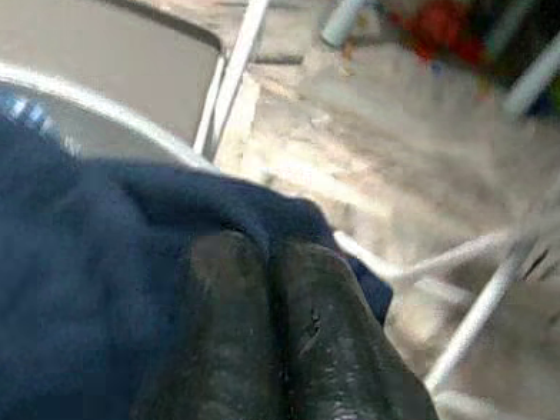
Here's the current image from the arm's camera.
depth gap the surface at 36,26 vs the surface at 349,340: 547 mm
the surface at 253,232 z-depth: 99 mm
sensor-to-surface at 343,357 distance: 64 mm
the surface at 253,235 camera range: 97 mm
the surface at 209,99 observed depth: 663 mm
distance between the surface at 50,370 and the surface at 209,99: 591 mm
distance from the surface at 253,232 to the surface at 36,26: 612 mm
